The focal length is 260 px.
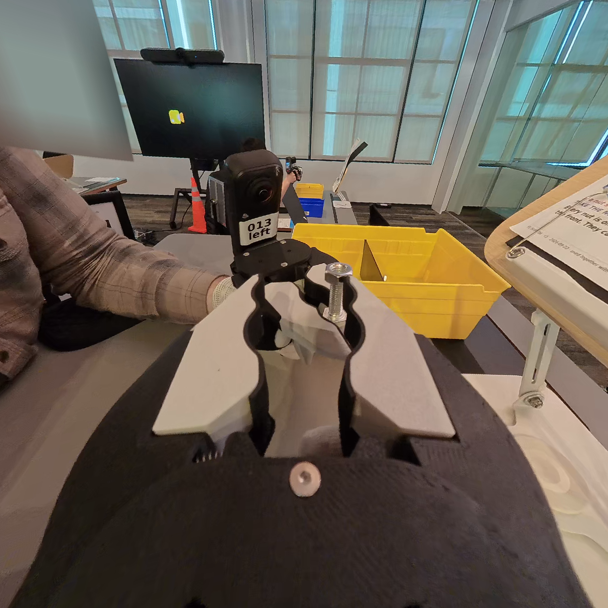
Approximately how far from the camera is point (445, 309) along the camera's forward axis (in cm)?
34.5

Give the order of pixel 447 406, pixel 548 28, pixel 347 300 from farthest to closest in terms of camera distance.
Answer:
pixel 548 28 → pixel 347 300 → pixel 447 406

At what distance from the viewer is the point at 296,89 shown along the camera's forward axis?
13.707 ft

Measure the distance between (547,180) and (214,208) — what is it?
5.051 meters

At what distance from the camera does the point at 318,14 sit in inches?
144.46

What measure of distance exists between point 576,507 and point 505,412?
8.8 centimetres

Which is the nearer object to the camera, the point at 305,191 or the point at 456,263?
the point at 456,263

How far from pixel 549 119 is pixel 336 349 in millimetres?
6011

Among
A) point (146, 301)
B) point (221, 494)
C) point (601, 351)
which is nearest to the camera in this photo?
point (221, 494)

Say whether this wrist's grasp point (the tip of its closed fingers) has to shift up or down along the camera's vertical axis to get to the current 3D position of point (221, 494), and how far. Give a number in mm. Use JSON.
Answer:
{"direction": "down", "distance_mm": 50}

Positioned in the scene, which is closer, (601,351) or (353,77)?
(601,351)

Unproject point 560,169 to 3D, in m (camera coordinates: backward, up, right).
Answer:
(-3.525, 1.862, 3.547)

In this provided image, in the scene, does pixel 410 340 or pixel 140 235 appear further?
pixel 140 235

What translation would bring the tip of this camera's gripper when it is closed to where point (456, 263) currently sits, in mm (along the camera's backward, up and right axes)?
(-272, 52, 254)

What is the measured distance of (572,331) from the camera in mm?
169

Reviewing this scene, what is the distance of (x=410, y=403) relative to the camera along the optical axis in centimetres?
6.8

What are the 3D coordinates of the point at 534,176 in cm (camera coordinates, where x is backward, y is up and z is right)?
(-410.4, 205.6, 370.1)

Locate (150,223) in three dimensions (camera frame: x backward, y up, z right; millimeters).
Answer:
(-3944, 1246, -2367)

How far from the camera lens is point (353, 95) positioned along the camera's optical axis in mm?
4201

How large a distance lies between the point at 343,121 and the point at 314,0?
4.842 ft

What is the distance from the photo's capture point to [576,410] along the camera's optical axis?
0.294 m

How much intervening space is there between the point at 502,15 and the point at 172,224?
5.287 metres

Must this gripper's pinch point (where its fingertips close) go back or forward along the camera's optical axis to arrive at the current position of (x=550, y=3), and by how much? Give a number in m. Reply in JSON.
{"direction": "forward", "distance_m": 2.657}

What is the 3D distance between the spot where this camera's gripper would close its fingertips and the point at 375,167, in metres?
5.375

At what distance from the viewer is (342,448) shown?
0.827 ft

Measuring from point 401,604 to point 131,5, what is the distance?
19.965 feet

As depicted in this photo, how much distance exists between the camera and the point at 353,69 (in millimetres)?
4018
